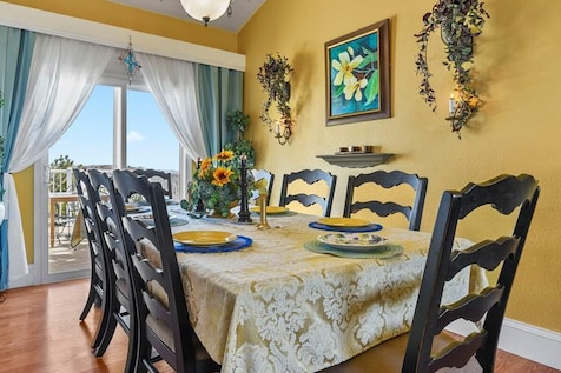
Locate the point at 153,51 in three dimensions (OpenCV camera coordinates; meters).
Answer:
(-1.29, -1.37, 3.74)

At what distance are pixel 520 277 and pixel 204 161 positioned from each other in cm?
196

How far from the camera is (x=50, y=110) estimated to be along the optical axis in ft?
10.6

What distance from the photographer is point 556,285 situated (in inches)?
89.7

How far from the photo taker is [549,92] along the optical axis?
88.7 inches

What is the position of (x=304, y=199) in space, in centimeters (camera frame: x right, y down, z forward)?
(15, 8, 250)

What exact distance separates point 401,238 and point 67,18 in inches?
131

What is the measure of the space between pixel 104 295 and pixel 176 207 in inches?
28.0

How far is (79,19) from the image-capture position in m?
3.29

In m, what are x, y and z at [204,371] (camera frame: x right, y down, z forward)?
(-0.25, 0.61, 1.27)

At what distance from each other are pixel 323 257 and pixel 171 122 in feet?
10.4

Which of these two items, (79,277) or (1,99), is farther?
(79,277)

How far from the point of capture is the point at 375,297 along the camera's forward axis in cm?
127

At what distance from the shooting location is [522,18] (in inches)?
91.7

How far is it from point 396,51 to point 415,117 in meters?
0.54

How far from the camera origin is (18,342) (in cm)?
221

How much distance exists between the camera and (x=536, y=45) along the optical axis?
2286 millimetres

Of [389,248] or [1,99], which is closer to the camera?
[389,248]

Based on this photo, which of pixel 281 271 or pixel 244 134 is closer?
pixel 281 271

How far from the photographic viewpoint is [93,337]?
7.75 feet

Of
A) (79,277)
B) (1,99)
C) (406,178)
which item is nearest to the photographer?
(406,178)

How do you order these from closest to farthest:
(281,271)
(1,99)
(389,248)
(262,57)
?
(281,271) < (389,248) < (1,99) < (262,57)

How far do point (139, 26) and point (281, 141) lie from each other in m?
1.91
